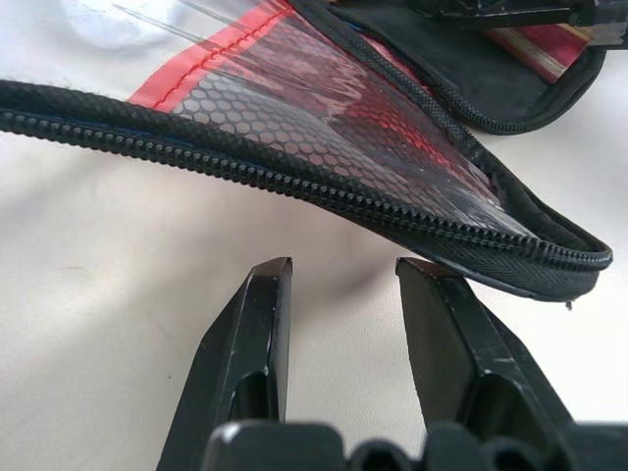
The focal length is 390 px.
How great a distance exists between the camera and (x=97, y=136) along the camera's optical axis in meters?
0.061

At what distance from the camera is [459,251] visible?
0.261 ft

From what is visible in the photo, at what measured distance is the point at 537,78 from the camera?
191 mm

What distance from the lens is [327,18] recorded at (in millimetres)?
170

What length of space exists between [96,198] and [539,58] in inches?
8.24

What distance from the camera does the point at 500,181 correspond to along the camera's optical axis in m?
0.151

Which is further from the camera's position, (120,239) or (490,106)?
(490,106)

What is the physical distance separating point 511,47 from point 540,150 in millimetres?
53

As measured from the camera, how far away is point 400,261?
3.86 inches

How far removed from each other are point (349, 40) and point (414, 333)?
13.6cm

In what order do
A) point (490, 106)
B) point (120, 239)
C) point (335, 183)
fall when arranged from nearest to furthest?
point (335, 183) → point (120, 239) → point (490, 106)

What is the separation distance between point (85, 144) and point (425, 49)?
0.175 metres

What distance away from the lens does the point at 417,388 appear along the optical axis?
8.4 cm

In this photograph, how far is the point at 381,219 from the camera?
0.246 feet

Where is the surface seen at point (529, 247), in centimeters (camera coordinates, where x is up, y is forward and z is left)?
(-0.2, 7.9, -4.4)

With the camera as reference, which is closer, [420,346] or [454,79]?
[420,346]

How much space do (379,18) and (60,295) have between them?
18.4cm

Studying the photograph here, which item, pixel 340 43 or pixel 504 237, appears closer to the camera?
pixel 504 237

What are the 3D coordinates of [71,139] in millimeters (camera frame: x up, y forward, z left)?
(16, 63, 40)

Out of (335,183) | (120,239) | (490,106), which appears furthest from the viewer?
(490,106)

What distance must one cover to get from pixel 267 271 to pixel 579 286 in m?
0.072

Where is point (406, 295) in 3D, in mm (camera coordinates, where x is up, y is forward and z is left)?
(-14, 94, -22)

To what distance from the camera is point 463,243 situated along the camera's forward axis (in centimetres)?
7.9
